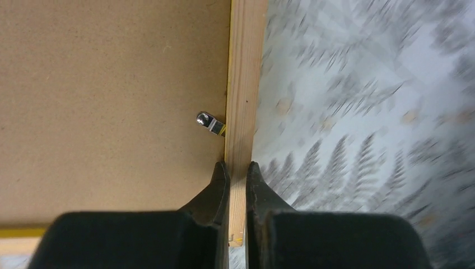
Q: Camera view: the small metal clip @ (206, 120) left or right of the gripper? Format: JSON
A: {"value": "left"}
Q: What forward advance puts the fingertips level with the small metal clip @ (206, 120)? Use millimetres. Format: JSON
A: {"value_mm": 22}
